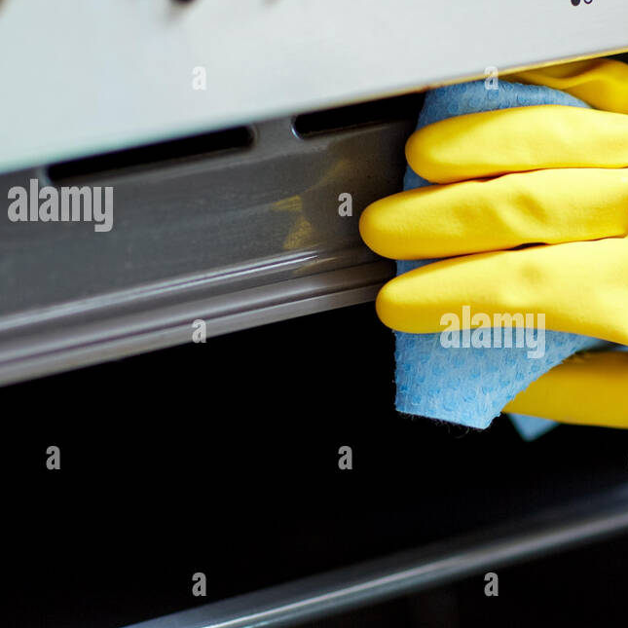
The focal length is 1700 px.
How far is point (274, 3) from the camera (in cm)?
47.3
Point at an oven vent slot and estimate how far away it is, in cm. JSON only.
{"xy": [155, 156], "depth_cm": 51.2}
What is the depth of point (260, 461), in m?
0.65
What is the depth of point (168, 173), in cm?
49.7
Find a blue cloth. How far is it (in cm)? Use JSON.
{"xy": [478, 367], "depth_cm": 53.3}
